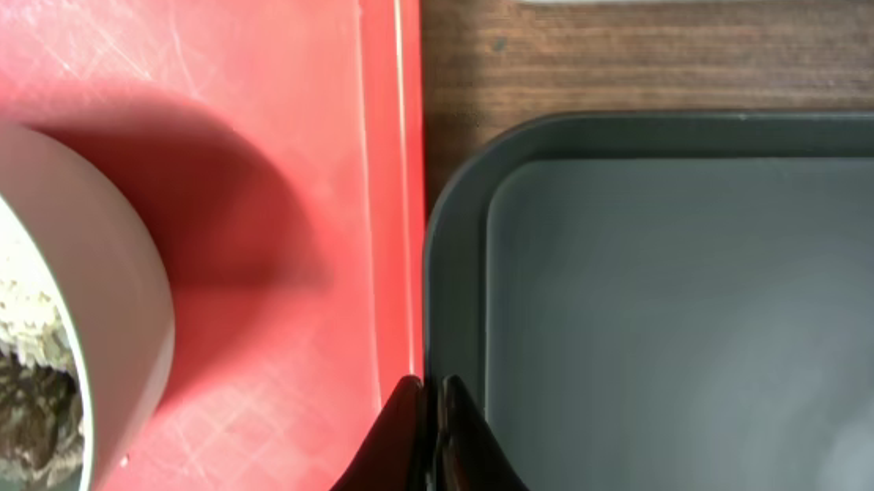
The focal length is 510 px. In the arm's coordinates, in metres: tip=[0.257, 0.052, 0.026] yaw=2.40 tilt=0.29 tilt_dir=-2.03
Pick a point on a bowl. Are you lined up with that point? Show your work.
Bowl: pixel (76, 217)
Going straight down, the gripper lands at: (439, 338)
Error right in the picture ≈ -0.069 m
Error up in the picture ≈ 0.032 m
Picture right, in the arm's axes = (cos(yaw), sin(yaw)) = (cos(2.40), sin(2.40)) = (-0.737, 0.675)
Picture up, in the arm's axes = (-sin(yaw), cos(yaw)) = (-0.675, -0.737)
Move = error right × picture right + error up × picture up = -0.069 × (-0.737, 0.675) + 0.032 × (-0.675, -0.737) = (0.029, -0.070) m
Goal = tip + move = (0.257, 0.052) + (0.029, -0.070) = (0.286, -0.018) m
Length of the move = √(0.029² + (-0.070)²) = 0.076 m
Lined up (within 0.02 m)? 0.076 ≥ 0.02, so no
